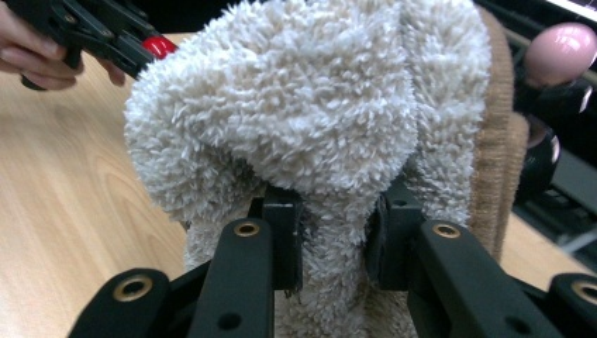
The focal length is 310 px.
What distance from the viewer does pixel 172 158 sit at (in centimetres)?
8.8

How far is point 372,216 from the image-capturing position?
8.7cm

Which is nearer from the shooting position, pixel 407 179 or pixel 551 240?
pixel 407 179

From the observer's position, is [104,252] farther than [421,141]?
Yes

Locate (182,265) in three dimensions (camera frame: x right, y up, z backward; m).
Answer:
(-0.104, -0.087, -0.276)

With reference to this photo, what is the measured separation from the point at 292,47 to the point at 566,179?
1875mm

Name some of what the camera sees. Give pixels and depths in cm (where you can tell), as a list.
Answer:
- pink knob [563, 48]
- cloth [310, 119]: 7.7 cm

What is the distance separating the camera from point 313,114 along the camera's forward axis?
3.02 inches

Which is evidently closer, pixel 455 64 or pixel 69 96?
pixel 455 64

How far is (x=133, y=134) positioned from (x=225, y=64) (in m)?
0.036

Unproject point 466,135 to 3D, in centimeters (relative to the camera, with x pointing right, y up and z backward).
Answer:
(4.9, 1.0, -8.8)

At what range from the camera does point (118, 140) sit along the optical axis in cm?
35.4

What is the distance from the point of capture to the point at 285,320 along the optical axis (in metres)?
0.101

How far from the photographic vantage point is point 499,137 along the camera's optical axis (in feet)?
0.292

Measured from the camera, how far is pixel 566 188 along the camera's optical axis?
57.20 inches

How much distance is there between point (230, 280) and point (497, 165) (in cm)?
8.3

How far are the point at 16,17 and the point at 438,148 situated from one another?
0.308m

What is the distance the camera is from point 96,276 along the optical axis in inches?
9.73
